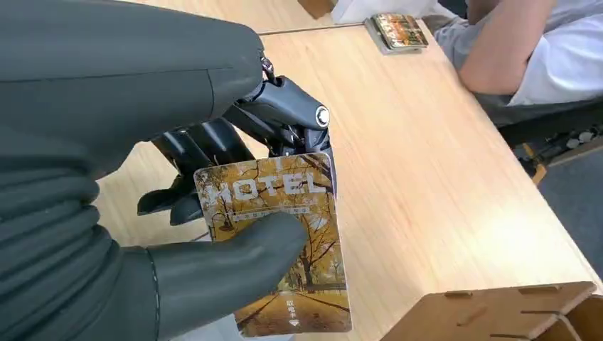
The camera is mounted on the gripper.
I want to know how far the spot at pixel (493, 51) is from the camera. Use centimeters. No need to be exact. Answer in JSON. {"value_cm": 40}
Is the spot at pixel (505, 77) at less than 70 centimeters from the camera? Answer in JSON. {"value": true}
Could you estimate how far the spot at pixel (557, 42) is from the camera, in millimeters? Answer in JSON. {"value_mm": 385}
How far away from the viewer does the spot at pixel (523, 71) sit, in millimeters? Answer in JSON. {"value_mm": 398}
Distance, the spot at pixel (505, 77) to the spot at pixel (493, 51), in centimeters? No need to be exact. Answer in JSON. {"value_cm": 4}
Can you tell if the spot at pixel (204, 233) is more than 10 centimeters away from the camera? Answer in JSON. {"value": true}
